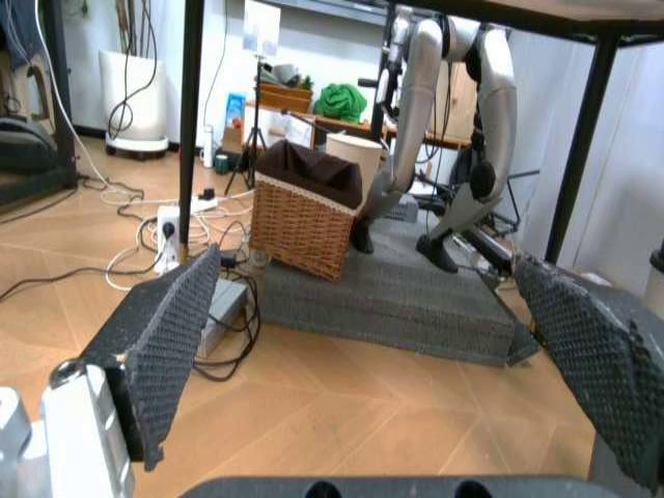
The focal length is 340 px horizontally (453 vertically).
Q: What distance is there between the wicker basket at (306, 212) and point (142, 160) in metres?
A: 1.850 metres.
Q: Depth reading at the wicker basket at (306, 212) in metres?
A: 0.987 metres.
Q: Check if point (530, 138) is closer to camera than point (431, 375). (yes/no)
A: No.
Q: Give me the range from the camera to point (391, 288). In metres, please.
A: 1.070 metres.
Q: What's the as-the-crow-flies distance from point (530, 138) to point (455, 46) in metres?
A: 1.160 metres.
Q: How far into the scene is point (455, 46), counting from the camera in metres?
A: 1.062 metres.
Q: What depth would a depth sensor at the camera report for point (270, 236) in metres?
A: 1.022 metres.
